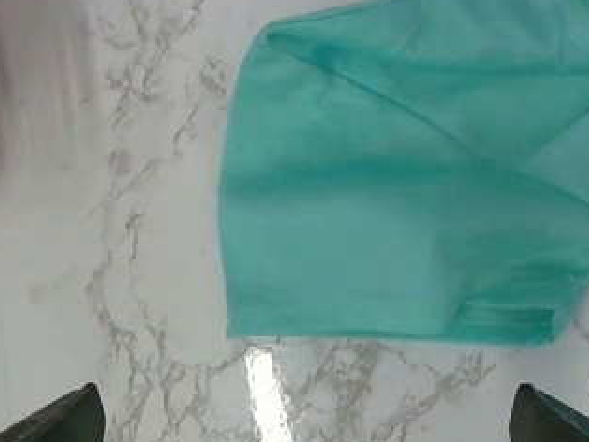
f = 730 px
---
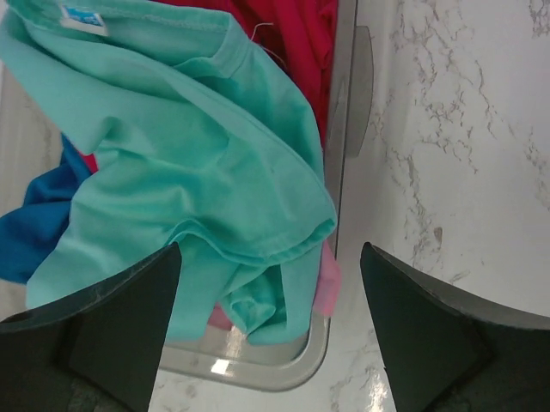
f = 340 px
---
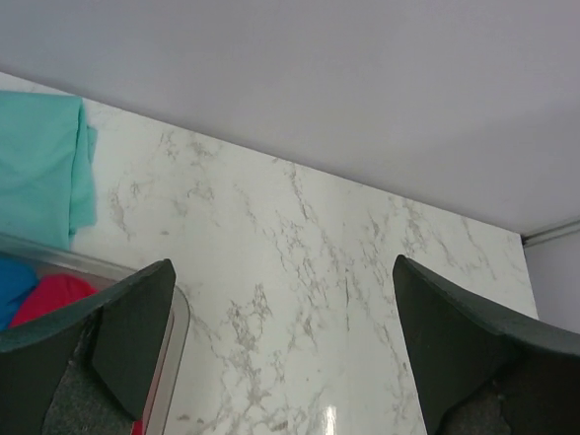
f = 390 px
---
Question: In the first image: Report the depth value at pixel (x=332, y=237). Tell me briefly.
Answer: Maybe 12.0 inches.

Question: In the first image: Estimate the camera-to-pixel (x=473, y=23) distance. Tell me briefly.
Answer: 11.5 inches or so.

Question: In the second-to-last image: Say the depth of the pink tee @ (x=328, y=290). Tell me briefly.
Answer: 8.5 inches, roughly.

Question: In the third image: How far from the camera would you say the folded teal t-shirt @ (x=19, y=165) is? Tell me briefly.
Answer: About 17.3 inches.

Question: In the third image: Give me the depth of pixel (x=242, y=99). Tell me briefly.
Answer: About 21.3 inches.

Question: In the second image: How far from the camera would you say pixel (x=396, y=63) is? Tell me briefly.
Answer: It's roughly 12.0 inches from the lens.

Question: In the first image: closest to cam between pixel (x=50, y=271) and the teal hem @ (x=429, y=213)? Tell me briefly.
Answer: That would be the teal hem @ (x=429, y=213).

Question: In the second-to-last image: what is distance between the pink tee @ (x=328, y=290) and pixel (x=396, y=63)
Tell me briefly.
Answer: I'd say 8.6 inches.

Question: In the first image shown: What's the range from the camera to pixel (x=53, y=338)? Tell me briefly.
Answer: Roughly 14.2 inches.

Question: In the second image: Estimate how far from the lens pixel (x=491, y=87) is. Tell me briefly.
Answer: Approximately 11.2 inches.

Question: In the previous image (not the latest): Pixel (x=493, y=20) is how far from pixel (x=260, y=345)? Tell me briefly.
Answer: Looks like 13.1 inches.

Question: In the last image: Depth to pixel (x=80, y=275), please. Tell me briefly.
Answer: That's 14.8 inches.

